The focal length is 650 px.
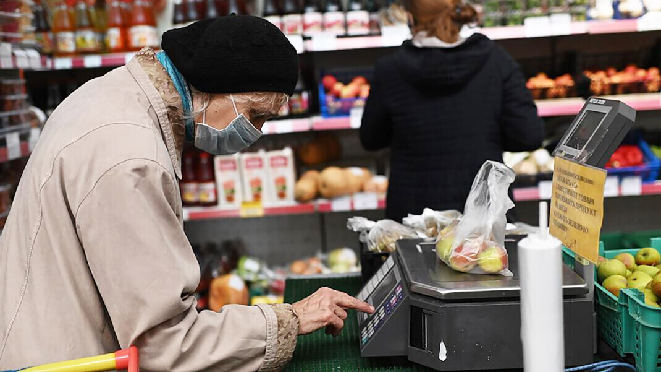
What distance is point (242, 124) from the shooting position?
1.42 metres

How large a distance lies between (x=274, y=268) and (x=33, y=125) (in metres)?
1.63

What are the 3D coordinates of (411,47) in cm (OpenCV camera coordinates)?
(31, -52, 248)

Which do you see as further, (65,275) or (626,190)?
(626,190)

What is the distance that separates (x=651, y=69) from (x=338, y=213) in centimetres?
201

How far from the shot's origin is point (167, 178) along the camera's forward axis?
119cm

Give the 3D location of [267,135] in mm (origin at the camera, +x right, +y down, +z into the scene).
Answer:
(-400, -323, 4168)

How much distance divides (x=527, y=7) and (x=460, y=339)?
2.59m

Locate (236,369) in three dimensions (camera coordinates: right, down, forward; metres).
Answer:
(-0.18, 0.36, 1.28)

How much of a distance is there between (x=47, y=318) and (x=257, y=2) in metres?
3.08

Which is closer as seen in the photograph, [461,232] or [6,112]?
[461,232]

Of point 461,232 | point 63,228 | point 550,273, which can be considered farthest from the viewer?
point 461,232

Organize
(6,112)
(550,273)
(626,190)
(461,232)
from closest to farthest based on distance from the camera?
(550,273) → (461,232) → (6,112) → (626,190)

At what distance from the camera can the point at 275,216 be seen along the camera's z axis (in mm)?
4297

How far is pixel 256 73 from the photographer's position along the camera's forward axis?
4.37 ft

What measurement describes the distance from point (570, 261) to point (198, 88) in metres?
0.99

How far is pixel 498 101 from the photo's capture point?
2.46 metres

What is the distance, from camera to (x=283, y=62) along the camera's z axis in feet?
4.51

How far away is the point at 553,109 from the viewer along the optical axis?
347cm

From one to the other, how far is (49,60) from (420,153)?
7.22ft

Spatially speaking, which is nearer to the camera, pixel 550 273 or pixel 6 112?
pixel 550 273

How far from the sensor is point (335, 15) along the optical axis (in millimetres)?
3477

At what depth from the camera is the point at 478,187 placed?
1.45 m
